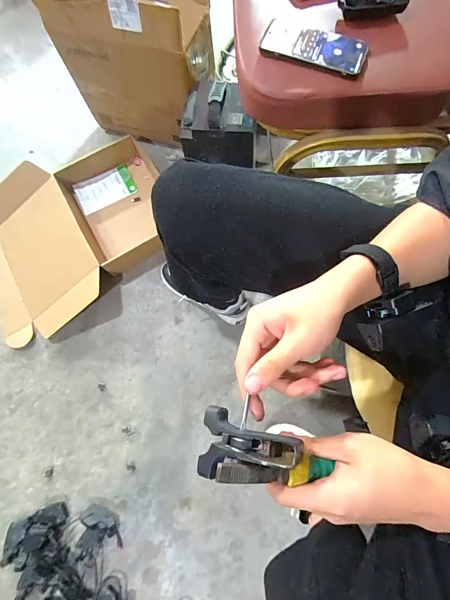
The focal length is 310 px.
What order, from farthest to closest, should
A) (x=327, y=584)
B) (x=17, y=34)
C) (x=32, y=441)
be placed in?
(x=17, y=34) > (x=32, y=441) > (x=327, y=584)

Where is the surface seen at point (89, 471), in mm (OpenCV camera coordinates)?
(-322, 406, 774)

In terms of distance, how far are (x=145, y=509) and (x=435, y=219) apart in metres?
0.812

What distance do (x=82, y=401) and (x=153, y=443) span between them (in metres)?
0.213

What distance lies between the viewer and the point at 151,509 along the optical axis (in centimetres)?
73.9

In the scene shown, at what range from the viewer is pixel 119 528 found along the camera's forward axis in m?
0.737

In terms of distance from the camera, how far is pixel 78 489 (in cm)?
76.4

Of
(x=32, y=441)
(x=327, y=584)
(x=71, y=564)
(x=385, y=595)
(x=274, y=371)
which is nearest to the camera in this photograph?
(x=274, y=371)

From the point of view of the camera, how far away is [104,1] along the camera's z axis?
0.629 metres

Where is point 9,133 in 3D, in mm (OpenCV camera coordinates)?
(-795, -618, 1126)

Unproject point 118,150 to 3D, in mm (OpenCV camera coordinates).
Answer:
(-341, -485, 973)

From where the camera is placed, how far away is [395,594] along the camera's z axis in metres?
0.315

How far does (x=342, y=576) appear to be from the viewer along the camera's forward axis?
350mm

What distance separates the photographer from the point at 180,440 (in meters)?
0.773

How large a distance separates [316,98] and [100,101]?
0.754 metres

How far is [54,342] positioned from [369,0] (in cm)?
100.2

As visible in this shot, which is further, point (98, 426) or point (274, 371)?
point (98, 426)

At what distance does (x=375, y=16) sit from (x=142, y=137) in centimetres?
76.9

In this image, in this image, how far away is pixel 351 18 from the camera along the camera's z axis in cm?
48.1

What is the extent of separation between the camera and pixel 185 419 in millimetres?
781

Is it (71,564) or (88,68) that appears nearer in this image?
(71,564)

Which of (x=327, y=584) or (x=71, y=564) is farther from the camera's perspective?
(x=71, y=564)

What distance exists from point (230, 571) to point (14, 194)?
3.734 ft
